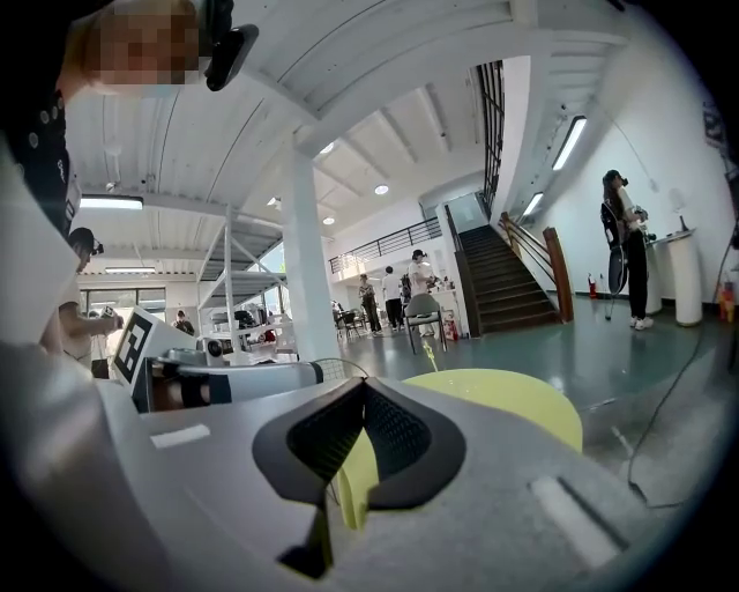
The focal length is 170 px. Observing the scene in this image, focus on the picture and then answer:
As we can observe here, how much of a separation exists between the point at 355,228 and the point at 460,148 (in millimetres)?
5505

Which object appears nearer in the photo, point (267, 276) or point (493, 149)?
point (267, 276)

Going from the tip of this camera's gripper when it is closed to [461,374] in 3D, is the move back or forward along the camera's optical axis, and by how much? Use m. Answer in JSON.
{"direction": "forward", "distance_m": 0.481}

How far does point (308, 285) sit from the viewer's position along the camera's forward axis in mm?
1190

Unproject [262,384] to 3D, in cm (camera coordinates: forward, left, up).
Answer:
(10.9, 7.8, -6.9)

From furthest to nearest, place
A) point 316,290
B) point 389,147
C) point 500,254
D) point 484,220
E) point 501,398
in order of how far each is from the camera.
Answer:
point 484,220
point 389,147
point 500,254
point 316,290
point 501,398

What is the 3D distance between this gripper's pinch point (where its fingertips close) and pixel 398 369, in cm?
188.9

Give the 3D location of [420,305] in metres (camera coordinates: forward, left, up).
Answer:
(2.090, -0.654, -0.172)

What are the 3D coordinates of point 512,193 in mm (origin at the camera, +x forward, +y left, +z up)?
(2470, -2710, 1841)

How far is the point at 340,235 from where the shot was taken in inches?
326.14

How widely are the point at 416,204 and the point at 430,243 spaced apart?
179.3 cm

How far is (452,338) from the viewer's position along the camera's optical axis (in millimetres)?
2349

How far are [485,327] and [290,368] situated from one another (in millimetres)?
2849

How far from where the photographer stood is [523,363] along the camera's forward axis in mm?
1142

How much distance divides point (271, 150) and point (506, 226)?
4622 millimetres

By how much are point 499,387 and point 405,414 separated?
57.8 centimetres

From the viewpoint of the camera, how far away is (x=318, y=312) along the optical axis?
47.56 inches

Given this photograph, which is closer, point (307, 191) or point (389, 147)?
point (307, 191)

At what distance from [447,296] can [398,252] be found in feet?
14.314

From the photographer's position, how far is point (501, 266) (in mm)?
3097

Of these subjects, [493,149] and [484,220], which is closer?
[493,149]

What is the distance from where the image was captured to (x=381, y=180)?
652.9 centimetres

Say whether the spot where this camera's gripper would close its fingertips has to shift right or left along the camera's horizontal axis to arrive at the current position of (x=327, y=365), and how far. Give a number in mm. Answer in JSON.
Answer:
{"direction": "left", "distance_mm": 283}

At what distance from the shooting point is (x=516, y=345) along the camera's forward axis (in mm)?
1522

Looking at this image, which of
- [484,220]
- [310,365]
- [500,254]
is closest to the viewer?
[310,365]

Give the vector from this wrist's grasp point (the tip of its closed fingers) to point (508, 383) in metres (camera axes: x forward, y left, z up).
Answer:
(0.327, -0.459, -0.240)

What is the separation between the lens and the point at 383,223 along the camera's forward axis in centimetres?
714.8
